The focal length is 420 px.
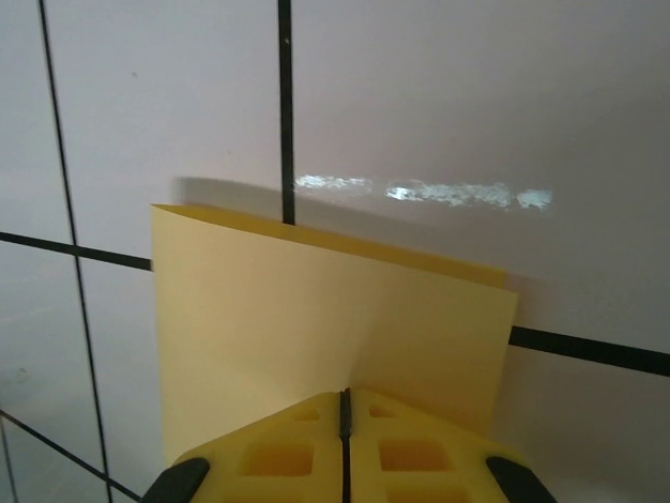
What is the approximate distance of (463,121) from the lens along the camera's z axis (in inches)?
3.10

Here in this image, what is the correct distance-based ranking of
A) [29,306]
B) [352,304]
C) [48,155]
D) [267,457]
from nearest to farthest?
[267,457] → [352,304] → [48,155] → [29,306]

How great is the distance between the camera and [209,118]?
0.111 m

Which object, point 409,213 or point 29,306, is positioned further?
point 29,306

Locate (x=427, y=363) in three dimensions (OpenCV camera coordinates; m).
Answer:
(0.019, 0.023, 0.088)

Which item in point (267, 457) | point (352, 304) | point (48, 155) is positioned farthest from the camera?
point (48, 155)

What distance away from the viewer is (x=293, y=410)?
7.9cm

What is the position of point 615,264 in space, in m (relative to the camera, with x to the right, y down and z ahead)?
(0.047, 0.002, 0.070)

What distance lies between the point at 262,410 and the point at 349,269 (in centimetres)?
5.0

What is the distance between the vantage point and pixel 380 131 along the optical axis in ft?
0.287

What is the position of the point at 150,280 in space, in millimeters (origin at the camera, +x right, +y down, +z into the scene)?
(-60, 10, 137)

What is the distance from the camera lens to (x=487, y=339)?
0.081m

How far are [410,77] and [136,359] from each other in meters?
0.131

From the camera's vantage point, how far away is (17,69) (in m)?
0.154

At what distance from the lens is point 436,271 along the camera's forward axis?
83mm

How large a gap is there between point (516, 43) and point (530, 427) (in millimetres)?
72

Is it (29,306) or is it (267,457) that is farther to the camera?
(29,306)

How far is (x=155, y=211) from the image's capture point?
0.380ft

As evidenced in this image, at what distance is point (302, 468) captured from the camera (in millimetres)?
71

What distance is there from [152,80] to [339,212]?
0.070 m

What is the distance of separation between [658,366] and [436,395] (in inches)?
1.58

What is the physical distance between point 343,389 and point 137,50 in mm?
109

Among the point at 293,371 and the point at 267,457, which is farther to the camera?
the point at 293,371
